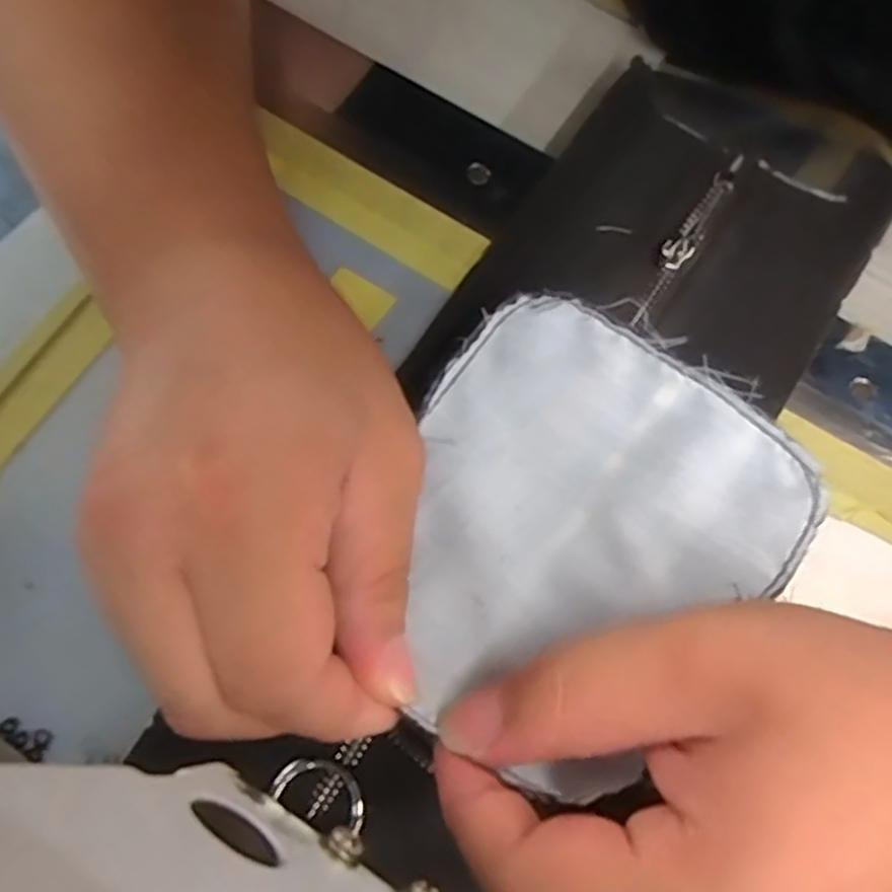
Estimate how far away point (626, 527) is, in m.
0.197
